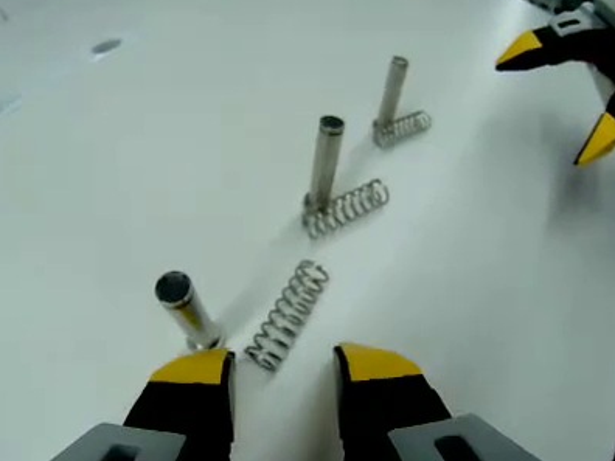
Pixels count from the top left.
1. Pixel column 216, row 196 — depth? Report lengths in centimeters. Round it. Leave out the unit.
18
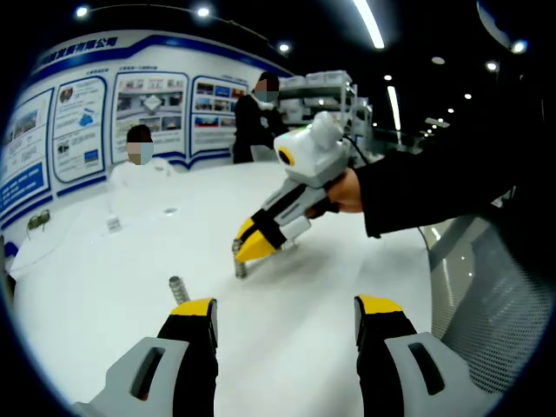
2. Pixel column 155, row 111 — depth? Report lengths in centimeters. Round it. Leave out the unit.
146
